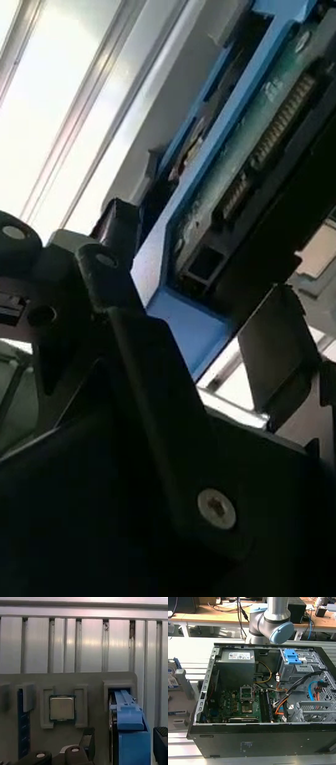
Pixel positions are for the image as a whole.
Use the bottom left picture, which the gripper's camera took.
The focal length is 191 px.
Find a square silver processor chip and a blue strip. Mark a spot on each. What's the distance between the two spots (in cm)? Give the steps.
Square silver processor chip: at (62, 708), depth ≈ 25.8 cm
Blue strip: at (22, 724), depth ≈ 25.1 cm
Gap across the image ≈ 5.5 cm
Depth gap = 25.8 − 25.1 = 0.7 cm
Straight-line distance = √(gap across the image² + depth gap²) = √(5.5² + 0.7²) = 5.5 cm
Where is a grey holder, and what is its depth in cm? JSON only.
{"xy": [89, 681], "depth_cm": 27.0}
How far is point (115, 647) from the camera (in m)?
0.284
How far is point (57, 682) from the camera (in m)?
0.269
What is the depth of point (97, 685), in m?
0.270
